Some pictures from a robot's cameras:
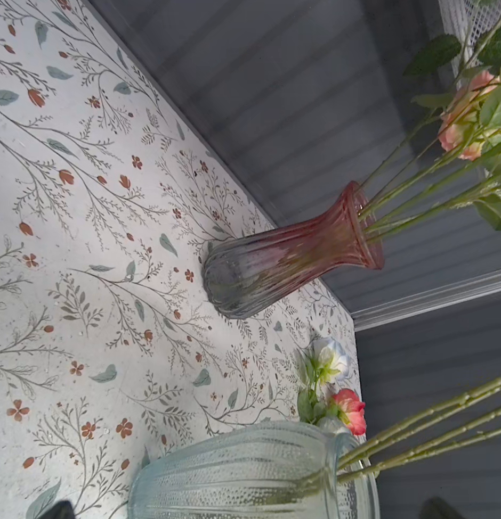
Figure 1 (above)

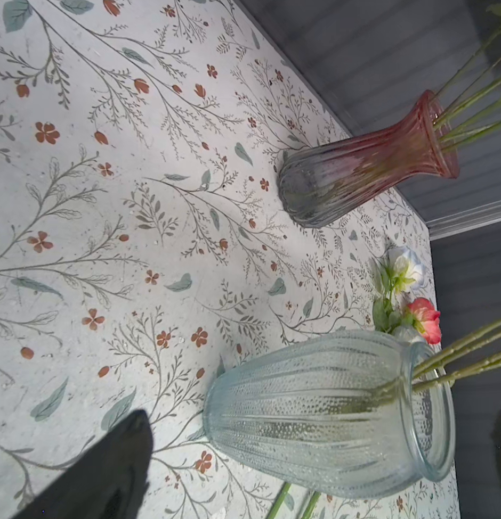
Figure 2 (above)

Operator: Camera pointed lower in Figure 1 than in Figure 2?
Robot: no
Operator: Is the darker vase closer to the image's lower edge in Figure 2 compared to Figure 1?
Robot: no
